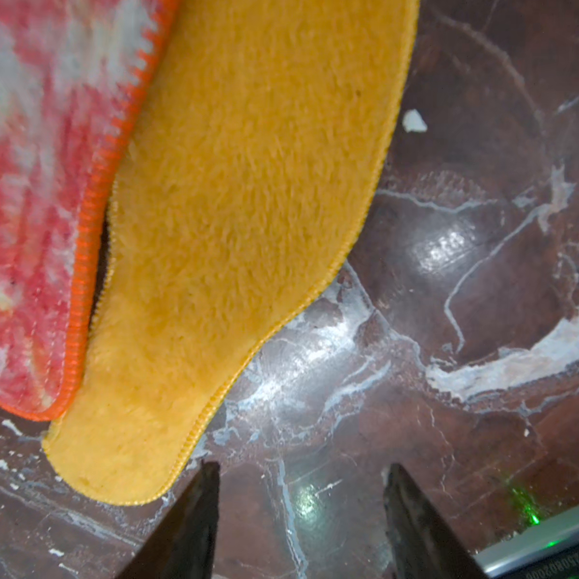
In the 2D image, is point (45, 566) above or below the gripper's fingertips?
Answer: below
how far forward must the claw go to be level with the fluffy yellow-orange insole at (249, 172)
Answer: 1.6 in
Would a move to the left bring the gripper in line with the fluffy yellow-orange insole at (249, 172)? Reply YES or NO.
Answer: YES
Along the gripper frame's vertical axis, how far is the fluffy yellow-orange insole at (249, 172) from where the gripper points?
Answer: 2.9 in up
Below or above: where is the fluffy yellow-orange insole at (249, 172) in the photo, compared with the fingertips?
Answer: above
